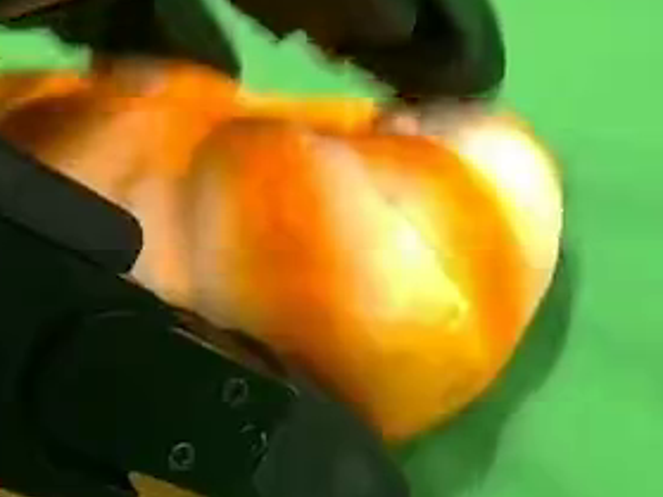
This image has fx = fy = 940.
- Could you figure out which of the spot at column 241, row 151 and the spot at column 24, row 293 is farther away?
- Between the spot at column 241, row 151 and the spot at column 24, row 293, the object deeper in the scene is the spot at column 241, row 151.
- Could you figure out which of the spot at column 607, row 122 and the spot at column 438, row 32 is farther away?
- Between the spot at column 607, row 122 and the spot at column 438, row 32, the object deeper in the scene is the spot at column 607, row 122.
- Work out how far the spot at column 376, row 262 is from the camera's viewpoint. No need to be exact.
- Along the camera's viewing axis, the spot at column 376, row 262 is 118 mm out.
- Kindly provide the distance between the spot at column 438, row 32 and the spot at column 393, row 493. No need to be exact.
- The actual distance between the spot at column 438, row 32 and the spot at column 393, row 493 is close to 63 mm.
- What depth would a depth sensor at the camera report for the spot at column 393, row 493? No need to be exact.
- The spot at column 393, row 493 appears at a camera distance of 119 mm.
- Report the point-to-point distance between the spot at column 376, row 262 and the spot at column 241, row 151. No need to be exact.
- The estimated distance from the spot at column 241, row 151 to the spot at column 376, row 262 is 22 mm.
- Give me the range from the camera to the spot at column 264, row 453. No need to be exact.
- The spot at column 264, row 453 lies at roughly 107 mm from the camera.
- How far apart, point to point, are the spot at column 607, row 122 and the spot at column 264, row 453? No need to be exact.
- distance from the spot at column 607, row 122 to the spot at column 264, row 453 is roughly 110 mm
